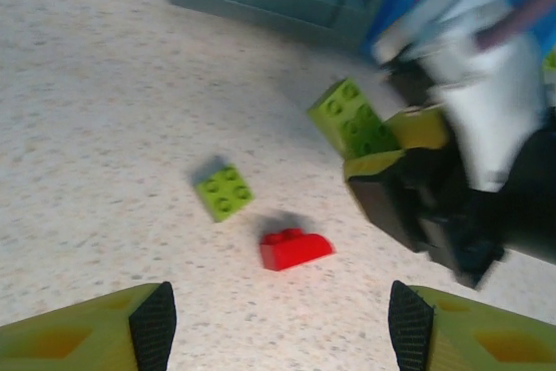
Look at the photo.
Operator: Estimate the camera's range to the red block at (288, 249). Round it.
Robot: Approx. 28 centimetres.
Operator: Estimate the camera's range to the grey bin. Round it.
Robot: Approx. 30 centimetres.
Operator: Could a parallel gripper set to 6 centimetres close around the red block at (288, 249)? (yes/no)
Robot: Yes.
